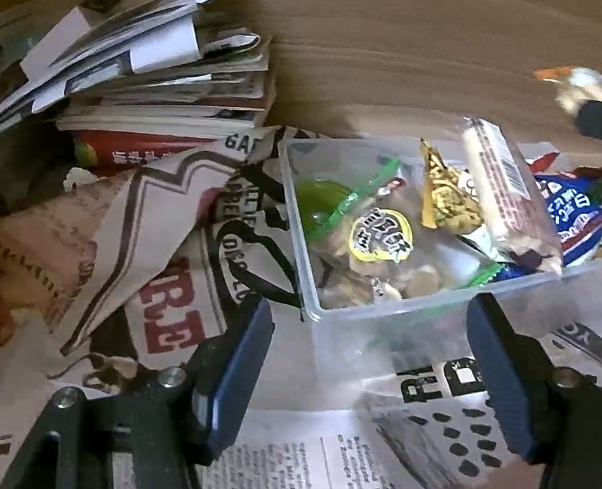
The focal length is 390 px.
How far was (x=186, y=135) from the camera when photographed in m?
0.27

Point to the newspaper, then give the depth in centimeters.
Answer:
(275, 483), 16.3 centimeters

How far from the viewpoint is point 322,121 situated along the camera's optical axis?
0.38 m

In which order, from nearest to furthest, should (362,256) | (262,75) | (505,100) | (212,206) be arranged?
1. (362,256)
2. (262,75)
3. (212,206)
4. (505,100)

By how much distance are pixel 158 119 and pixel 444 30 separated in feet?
0.87

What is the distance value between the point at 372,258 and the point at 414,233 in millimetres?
26

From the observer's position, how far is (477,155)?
20.7 cm

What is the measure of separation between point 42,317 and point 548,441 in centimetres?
29.8

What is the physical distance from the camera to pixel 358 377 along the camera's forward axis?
0.698 feet

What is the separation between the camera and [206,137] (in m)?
0.27

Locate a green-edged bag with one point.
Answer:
(381, 235)

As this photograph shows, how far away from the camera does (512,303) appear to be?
0.18 meters

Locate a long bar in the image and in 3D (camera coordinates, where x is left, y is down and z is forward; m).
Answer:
(510,197), at (-0.106, -0.022, 0.177)

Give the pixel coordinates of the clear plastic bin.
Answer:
(371,318)

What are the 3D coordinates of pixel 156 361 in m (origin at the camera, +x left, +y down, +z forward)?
(0.088, 0.070, 0.216)

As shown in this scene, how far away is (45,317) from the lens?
9.34 inches

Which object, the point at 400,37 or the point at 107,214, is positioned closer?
the point at 107,214

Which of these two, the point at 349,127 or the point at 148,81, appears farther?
the point at 349,127

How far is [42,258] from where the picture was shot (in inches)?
9.78

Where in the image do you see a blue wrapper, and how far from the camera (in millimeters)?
[568, 216], 182 millimeters

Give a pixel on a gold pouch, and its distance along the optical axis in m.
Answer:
(447, 197), 0.189 m

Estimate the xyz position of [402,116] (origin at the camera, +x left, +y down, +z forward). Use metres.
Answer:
(-0.101, -0.129, 0.369)

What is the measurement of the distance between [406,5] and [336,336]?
0.29 meters
